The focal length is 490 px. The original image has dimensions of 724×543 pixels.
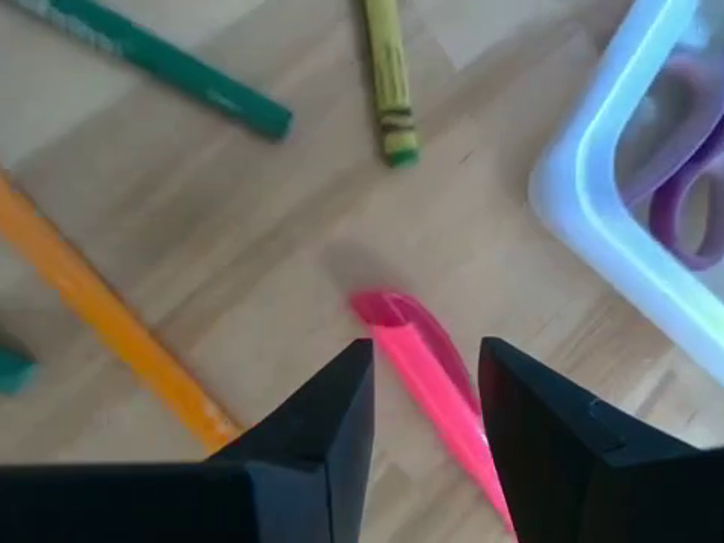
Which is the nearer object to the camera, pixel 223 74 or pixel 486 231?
pixel 223 74

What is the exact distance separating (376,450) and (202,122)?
0.320ft

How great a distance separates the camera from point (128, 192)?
0.11m

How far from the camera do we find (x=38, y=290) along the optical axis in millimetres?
108

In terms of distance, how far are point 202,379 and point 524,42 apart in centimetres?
13.5

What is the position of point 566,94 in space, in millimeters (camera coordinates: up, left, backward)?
(57, -66, -155)

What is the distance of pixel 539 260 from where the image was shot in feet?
0.50

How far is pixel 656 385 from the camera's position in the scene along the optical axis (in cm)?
17.4

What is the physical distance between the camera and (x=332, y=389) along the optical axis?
0.256 ft

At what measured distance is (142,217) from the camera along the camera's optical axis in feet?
0.38

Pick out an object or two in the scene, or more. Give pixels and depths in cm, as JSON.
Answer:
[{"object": "pink pen", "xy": [417, 355], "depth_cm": 13.0}, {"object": "orange pencil", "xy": [56, 264], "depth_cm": 10.8}, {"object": "olive crayon", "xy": [388, 83], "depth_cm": 12.8}]

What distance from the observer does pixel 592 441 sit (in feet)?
0.19

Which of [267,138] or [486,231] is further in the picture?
[486,231]

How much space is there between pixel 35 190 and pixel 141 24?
4.4 centimetres

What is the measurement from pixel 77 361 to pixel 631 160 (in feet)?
0.55

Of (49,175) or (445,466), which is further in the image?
(445,466)

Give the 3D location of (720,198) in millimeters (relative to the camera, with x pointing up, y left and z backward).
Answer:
(25, -125, -164)

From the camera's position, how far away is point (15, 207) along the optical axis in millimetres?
106
